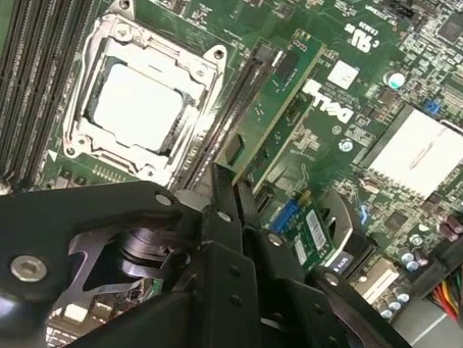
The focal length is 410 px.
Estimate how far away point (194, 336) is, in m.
0.077
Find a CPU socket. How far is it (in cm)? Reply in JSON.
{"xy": [146, 95], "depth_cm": 22.9}
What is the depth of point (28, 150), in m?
0.259
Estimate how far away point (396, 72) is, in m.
0.216
